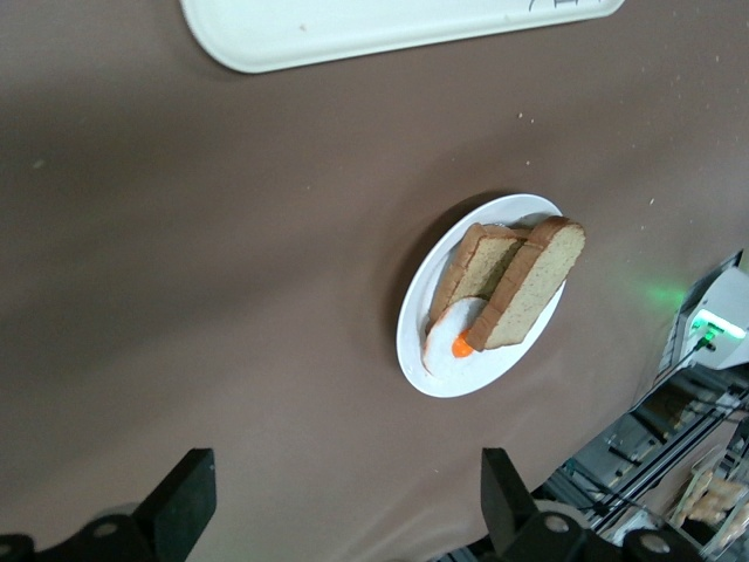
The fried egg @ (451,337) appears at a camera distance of 43.2cm.
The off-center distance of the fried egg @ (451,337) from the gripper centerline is 7.9cm right.
